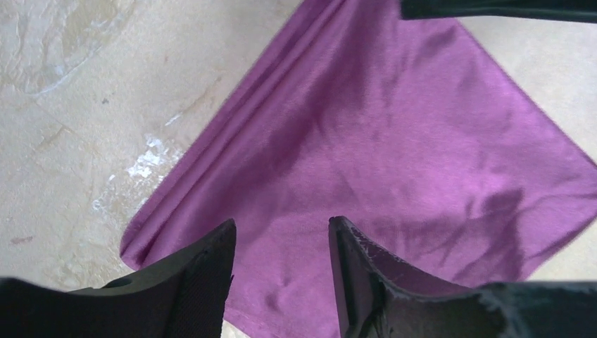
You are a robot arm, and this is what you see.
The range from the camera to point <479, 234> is 9.0 inches.
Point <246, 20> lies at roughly 6.9 inches from the camera.
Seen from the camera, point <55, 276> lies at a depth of 7.7 inches.
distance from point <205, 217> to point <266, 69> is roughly 4.0 inches
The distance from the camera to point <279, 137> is 7.6 inches.
